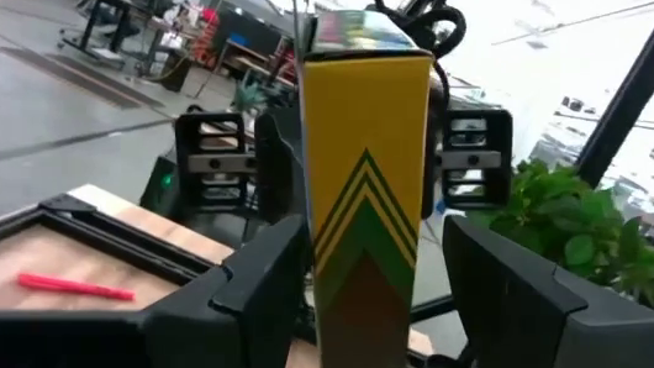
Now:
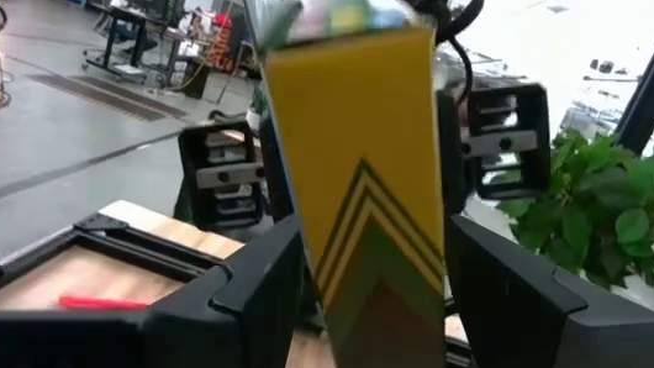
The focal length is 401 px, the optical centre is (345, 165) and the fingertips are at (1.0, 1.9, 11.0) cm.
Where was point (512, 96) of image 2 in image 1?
[483, 120]
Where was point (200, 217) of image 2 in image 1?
[187, 200]
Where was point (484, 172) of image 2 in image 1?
[451, 184]
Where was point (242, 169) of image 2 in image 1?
[233, 158]
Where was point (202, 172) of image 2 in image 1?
[194, 157]
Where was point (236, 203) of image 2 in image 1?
[221, 190]
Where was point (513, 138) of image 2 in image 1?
[480, 157]
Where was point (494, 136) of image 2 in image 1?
[463, 153]
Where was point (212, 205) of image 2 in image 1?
[198, 190]
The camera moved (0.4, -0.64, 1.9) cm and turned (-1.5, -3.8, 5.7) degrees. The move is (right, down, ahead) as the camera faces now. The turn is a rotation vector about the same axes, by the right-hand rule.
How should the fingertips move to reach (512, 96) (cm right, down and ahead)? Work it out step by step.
Same point in image 1: (483, 120)
Lens distortion: small
With the camera's turn undone = (483, 120) rotated by (1.5, 3.8, -5.7) degrees = (508, 93)
Shift in x = 508 - 512 = -4 px, too small to triangulate
Depth ≈ 21.2 cm
Right of the camera = (x - centre x) * depth / focal length = (512 - 345) * 21.2 / 401 = 8.8 cm
Down from the camera = (y - centre y) * depth / focal length = (96 - 165) * 21.2 / 401 = -3.6 cm
Offset = (right, down, depth) - fingertips = (8.8, -3.6, 21.2) - (1.0, 1.9, 11.0) = (7.8, -5.5, 10.2) cm
Between the fingers? no
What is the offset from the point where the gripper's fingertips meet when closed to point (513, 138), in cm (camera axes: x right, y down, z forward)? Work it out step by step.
Same point in image 1: (480, 157)
Lens distortion: small
With the camera's turn undone = (480, 157) rotated by (1.5, 3.8, -5.7) degrees = (508, 131)
Shift in y = 131 - 138 = -7 px, too small to triangulate
Depth ≈ 21.2 cm
Right of the camera = (x - centre x) * depth / focal length = (513 - 345) * 21.2 / 401 = 8.9 cm
Down from the camera = (y - centre y) * depth / focal length = (138 - 165) * 21.2 / 401 = -1.4 cm
Offset = (right, down, depth) - fingertips = (8.9, -1.4, 21.2) - (1.0, 1.9, 11.0) = (7.9, -3.3, 10.2) cm
Between the fingers? no
